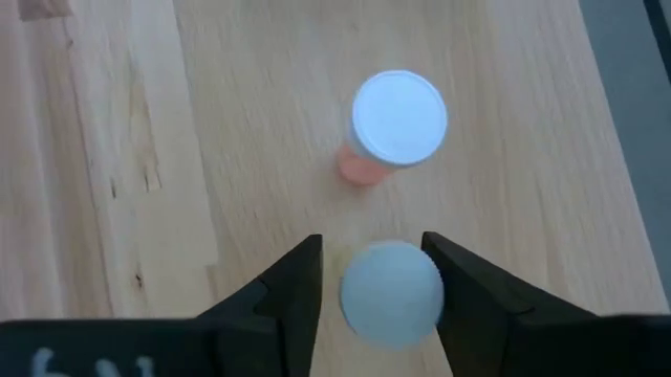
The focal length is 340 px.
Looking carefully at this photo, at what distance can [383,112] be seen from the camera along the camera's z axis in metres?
0.093

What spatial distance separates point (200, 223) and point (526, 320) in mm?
271

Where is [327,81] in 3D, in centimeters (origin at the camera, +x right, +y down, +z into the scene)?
(-0.6, -5.2, 15.6)

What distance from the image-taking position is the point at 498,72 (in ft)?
0.545

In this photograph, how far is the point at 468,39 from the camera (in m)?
0.166

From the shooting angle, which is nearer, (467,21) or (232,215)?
(232,215)

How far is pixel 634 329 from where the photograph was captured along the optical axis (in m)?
0.037

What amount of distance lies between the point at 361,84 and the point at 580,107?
112 millimetres

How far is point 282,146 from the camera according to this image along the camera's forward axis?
150mm

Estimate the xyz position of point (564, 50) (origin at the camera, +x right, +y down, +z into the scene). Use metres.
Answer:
(0.114, -0.073, 0.171)

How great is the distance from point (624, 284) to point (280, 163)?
17.3cm

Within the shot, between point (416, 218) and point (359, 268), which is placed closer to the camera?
point (359, 268)

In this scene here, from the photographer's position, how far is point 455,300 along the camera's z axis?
0.259ft

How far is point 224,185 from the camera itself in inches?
5.75

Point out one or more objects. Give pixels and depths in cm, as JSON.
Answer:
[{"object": "small white-capped bottle", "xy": [390, 296], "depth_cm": 7.7}]

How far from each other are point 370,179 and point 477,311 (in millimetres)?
78

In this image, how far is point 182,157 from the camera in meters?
0.288

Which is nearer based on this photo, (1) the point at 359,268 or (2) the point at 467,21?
(1) the point at 359,268
